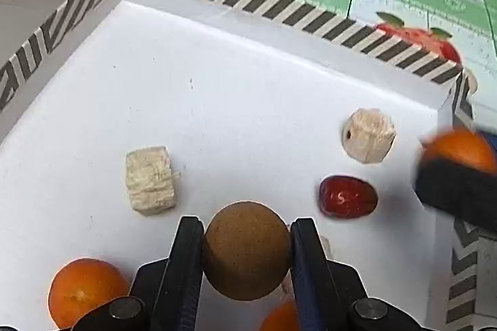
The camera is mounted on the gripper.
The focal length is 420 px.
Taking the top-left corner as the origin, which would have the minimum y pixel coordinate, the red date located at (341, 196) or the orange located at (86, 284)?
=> the red date
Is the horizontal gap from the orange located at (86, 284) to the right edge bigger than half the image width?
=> yes
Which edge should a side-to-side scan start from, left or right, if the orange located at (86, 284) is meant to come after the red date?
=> right
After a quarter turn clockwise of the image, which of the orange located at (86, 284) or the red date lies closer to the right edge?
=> the red date
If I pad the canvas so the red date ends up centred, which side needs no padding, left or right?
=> left
